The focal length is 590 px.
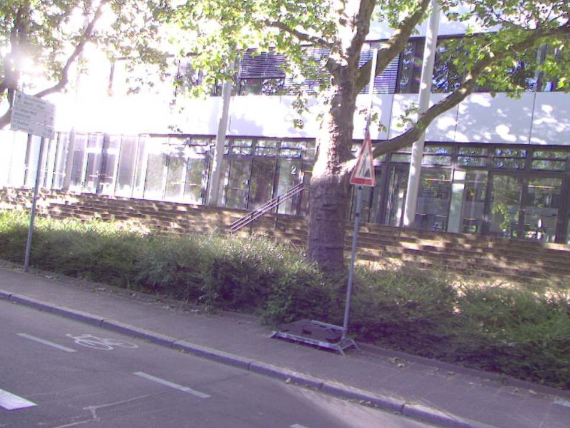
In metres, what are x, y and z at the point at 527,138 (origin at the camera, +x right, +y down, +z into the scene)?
(8.06, -2.39, 19.93)

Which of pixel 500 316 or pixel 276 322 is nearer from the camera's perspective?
pixel 500 316

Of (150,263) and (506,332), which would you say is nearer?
(506,332)

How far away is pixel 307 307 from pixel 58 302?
411cm

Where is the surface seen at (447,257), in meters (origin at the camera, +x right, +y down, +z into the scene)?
(4.25, 1.09, 15.54)

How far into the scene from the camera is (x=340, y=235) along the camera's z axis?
32.2 feet

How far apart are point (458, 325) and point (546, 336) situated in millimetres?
1267

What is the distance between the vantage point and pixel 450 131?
2129cm

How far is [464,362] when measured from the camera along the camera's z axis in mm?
7990

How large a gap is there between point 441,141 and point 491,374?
14826mm

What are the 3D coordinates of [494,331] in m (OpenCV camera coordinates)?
(2.88, 1.55, 8.15)

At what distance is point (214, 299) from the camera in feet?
32.7

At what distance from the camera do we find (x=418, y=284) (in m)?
9.82

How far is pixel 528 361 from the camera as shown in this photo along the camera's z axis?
7.60 m

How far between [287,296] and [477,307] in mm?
2870

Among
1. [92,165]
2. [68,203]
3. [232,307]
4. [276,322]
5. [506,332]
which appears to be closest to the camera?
[506,332]

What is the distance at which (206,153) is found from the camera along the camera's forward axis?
89.1ft

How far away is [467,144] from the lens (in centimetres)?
2117

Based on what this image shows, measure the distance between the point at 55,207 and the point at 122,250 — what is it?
13.1m

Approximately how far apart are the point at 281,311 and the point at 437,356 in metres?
2.45

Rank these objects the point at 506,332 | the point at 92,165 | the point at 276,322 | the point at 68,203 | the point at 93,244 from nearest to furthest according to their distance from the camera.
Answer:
the point at 506,332, the point at 276,322, the point at 93,244, the point at 68,203, the point at 92,165

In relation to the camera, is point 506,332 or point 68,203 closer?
point 506,332

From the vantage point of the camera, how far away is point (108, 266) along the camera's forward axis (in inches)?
453
